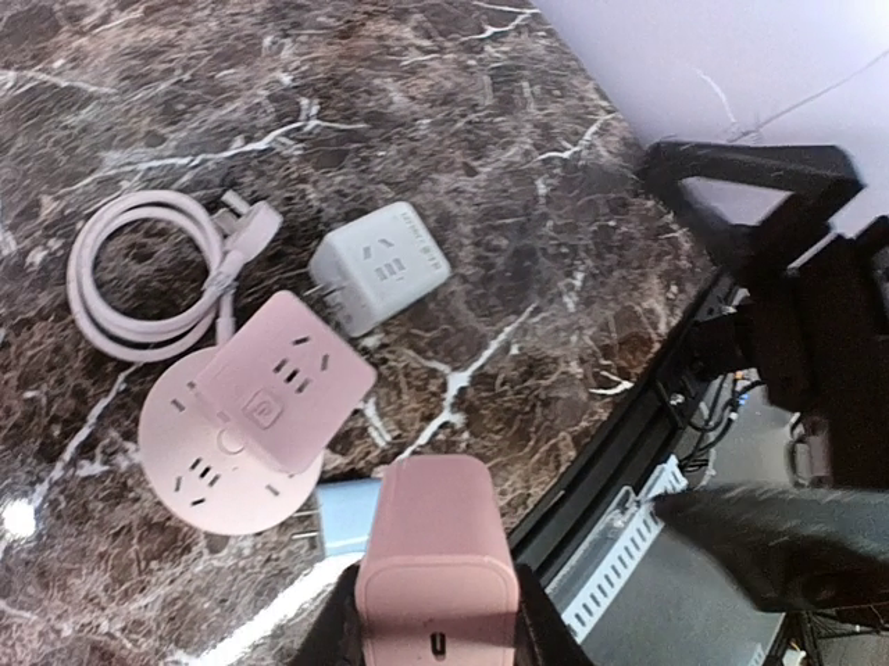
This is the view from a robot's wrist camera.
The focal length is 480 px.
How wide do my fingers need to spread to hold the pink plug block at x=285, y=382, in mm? 58 millimeters
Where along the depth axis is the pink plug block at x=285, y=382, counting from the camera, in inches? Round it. 7 inches
